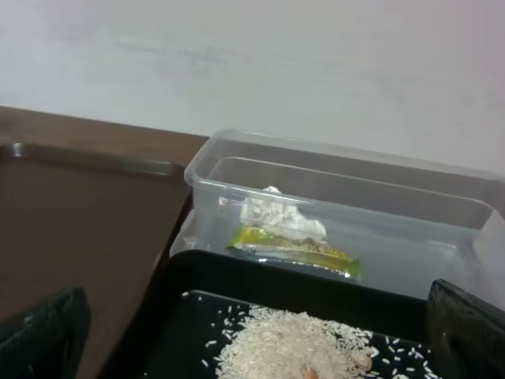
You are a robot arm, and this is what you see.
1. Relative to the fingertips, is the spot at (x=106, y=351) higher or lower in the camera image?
lower
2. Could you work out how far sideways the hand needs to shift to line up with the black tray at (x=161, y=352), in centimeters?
left 6.8
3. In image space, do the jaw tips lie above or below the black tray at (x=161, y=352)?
above
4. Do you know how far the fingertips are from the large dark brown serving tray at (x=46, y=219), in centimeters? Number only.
36.3
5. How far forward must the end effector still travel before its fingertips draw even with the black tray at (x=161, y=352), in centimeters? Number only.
11.0
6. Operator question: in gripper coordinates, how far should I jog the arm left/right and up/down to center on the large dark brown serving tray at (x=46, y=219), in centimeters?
left 22.9; down 11.8
